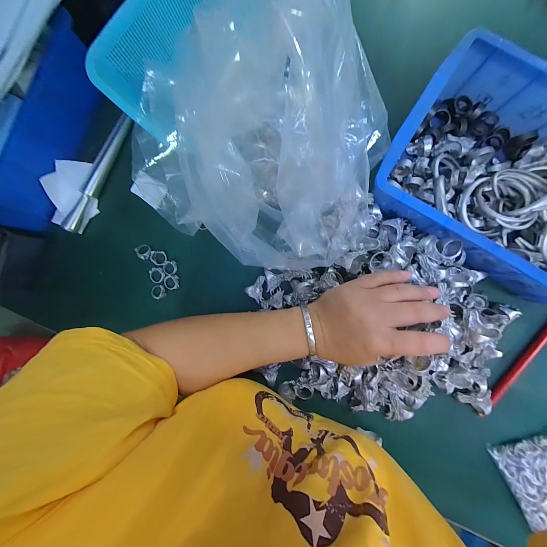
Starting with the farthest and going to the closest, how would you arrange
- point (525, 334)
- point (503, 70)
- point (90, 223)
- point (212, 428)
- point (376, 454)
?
point (90, 223), point (525, 334), point (503, 70), point (376, 454), point (212, 428)

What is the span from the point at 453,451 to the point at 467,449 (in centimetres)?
1.8

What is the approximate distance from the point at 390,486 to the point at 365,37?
1.806ft

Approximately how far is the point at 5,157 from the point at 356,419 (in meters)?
0.554

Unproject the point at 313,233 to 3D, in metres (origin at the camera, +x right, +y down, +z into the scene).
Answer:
(0.052, -0.053, 0.304)

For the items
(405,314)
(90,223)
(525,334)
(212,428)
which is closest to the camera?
(212,428)

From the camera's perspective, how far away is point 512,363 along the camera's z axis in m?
0.319

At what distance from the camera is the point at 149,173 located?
27.3 cm

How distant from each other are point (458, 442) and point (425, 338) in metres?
0.267

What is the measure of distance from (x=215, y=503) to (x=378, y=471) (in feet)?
0.545

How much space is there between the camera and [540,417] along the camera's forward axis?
317 mm

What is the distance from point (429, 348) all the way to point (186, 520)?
0.654 ft

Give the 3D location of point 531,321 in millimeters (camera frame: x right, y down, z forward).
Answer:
(358, 67, 322)

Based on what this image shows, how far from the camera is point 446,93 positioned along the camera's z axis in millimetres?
318

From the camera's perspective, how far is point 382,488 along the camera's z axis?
0.206 metres

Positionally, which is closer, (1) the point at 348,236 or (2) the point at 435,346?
(2) the point at 435,346

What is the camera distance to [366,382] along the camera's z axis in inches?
11.35

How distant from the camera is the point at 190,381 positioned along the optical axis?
0.792ft

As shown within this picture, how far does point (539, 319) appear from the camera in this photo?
322 mm

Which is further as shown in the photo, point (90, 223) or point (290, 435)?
point (90, 223)

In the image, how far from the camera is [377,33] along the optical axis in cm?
33.8

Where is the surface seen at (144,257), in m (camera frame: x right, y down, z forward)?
(-0.194, -0.024, 0.350)
